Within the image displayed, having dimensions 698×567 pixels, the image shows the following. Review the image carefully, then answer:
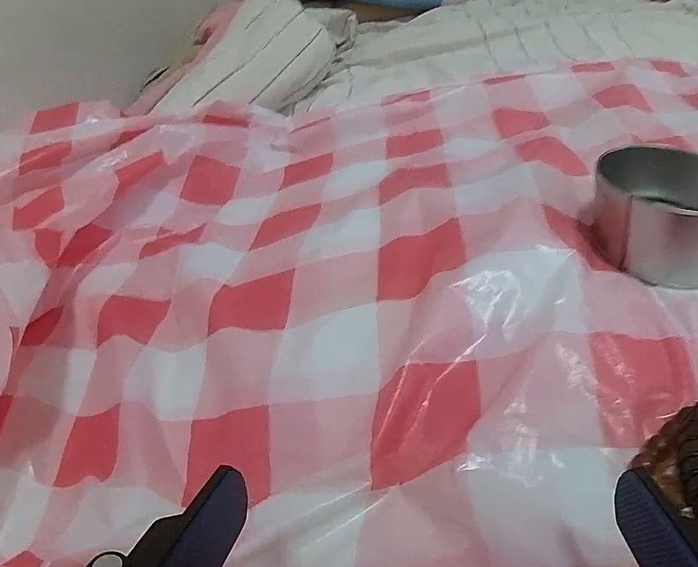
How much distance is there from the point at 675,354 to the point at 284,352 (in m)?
0.203

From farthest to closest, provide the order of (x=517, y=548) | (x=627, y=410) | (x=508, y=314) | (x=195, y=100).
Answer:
1. (x=195, y=100)
2. (x=508, y=314)
3. (x=627, y=410)
4. (x=517, y=548)

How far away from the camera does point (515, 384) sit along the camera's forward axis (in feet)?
0.593

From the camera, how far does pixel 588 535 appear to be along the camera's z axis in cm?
12.4

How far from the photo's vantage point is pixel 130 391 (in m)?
0.257

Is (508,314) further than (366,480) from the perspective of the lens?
Yes

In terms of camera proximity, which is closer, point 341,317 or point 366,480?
point 366,480

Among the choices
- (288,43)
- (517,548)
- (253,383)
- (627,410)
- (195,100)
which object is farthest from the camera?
(288,43)

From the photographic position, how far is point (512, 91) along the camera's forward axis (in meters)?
0.446

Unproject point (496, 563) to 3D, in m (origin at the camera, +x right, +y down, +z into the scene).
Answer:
(0.049, 0.097, 0.131)

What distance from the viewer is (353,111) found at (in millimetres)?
509

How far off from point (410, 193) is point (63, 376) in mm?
289

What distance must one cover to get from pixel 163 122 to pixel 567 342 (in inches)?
17.66

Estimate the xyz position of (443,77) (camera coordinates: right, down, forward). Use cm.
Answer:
(12.8, -31.0, 61.8)

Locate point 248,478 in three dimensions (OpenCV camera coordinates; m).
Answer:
(-0.052, 0.092, 0.203)

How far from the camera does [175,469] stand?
22.1cm

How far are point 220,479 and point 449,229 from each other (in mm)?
210

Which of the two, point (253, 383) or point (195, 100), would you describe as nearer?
point (253, 383)

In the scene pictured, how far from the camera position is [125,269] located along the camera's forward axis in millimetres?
372

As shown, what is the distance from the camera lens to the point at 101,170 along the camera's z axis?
0.399 m

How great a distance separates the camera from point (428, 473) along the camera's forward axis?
17.1 centimetres

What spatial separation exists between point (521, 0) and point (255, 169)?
69.4 cm

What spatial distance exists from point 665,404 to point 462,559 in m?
0.109
